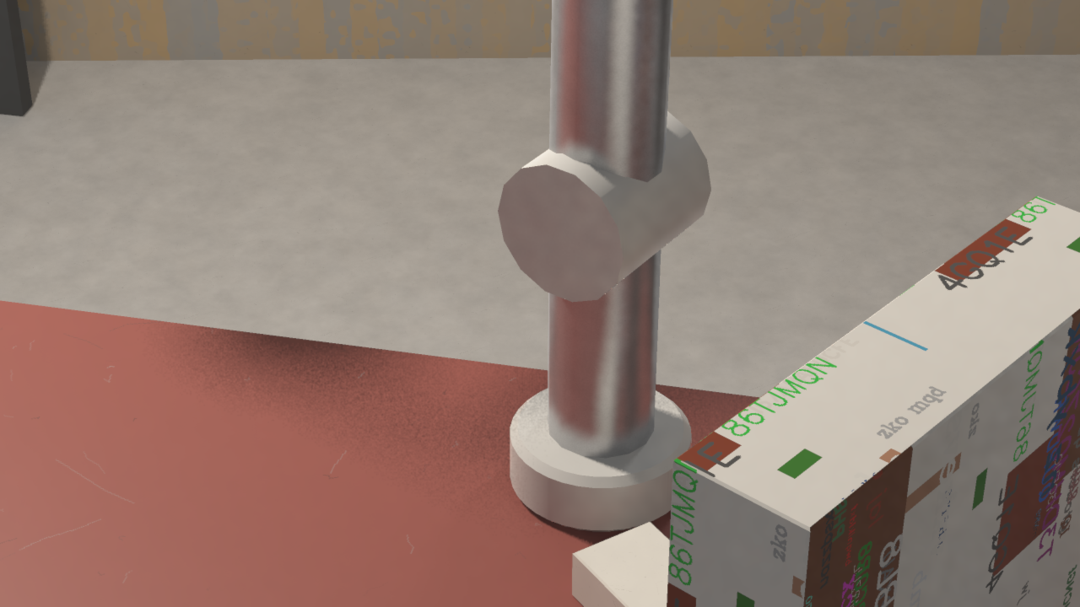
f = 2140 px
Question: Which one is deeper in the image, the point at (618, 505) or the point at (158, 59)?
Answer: The point at (158, 59) is the farther one.

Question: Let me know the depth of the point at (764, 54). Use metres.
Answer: 3.595 m from the camera.

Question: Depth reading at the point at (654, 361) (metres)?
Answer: About 1.063 m.

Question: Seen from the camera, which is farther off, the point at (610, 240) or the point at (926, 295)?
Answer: Probably the point at (610, 240).

